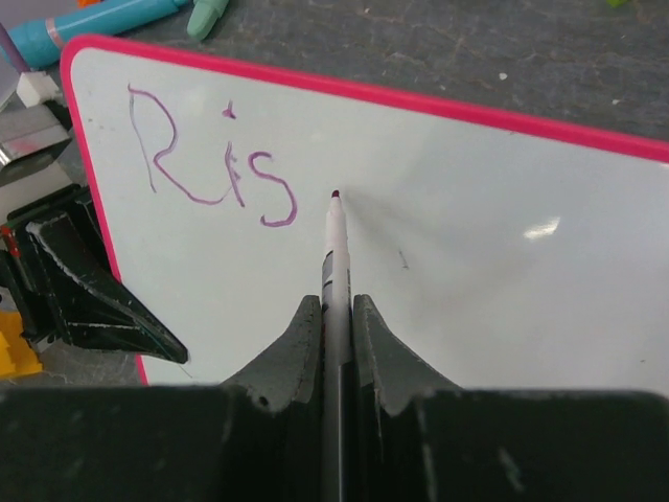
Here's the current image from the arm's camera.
Seen from the camera, of the point at (317, 208) and the point at (663, 275) the further one is the point at (317, 208).
Along the camera's viewing axis, the point at (516, 267) is 17.9cm out.
The depth of the point at (418, 176) is 17.9cm.
The z-distance from the camera to the point at (655, 190) is 14.6cm.
The picture puts the point at (559, 303) at a depth of 17.9cm.
The range from the camera to the point at (65, 204) is 28.5cm.
The point at (317, 208) and the point at (418, 176) are 5.1cm apart.
A string stretched from the point at (65, 204) to the point at (516, 267) would measure 26.6cm.
